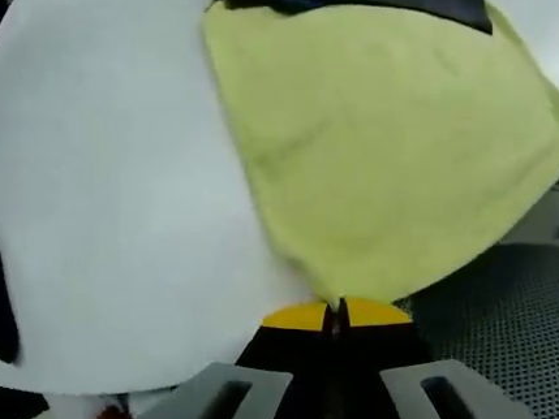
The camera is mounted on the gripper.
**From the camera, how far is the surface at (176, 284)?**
14.4 centimeters

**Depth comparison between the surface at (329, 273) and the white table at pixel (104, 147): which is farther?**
the white table at pixel (104, 147)

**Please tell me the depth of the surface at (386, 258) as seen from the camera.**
13.5 centimeters

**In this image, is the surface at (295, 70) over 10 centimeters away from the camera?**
yep

